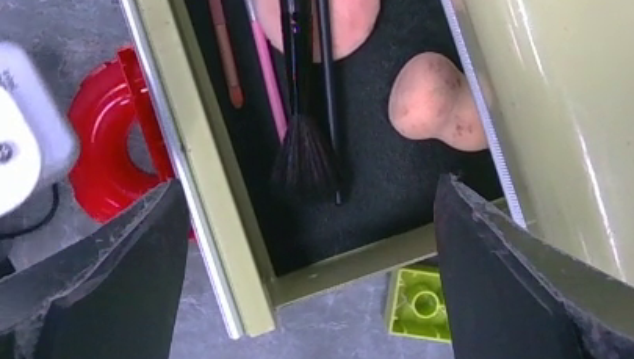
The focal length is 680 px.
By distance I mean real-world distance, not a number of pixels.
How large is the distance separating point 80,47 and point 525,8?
0.790ft

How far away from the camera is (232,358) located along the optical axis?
34.8 cm

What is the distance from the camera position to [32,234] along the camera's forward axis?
1.109 ft

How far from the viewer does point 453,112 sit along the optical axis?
28.7cm

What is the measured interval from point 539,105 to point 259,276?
0.14 m

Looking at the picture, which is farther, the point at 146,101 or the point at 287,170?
the point at 146,101

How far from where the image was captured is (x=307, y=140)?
0.952 feet

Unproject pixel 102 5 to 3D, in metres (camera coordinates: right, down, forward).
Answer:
(-0.107, -0.087, 0.332)

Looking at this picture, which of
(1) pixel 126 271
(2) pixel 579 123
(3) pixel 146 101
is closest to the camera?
(1) pixel 126 271

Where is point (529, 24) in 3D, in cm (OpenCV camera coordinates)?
(5.2, -3.8, 16.3)

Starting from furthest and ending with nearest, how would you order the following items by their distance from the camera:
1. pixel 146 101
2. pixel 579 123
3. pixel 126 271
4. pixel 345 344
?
pixel 345 344 → pixel 146 101 → pixel 579 123 → pixel 126 271

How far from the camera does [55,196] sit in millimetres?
335

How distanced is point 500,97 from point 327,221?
15.9 cm

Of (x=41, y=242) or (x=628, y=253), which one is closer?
(x=628, y=253)

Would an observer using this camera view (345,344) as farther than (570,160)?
Yes

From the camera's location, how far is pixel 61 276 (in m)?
0.09

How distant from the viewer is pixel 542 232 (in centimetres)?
18.1

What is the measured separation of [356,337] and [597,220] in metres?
0.20

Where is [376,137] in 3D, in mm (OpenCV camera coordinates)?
(28, -21, 321)

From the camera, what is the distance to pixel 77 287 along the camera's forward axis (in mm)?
88

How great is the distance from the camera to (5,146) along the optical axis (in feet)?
0.60

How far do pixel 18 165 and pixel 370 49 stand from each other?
18.0 centimetres

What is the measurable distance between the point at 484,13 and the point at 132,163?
0.707 feet
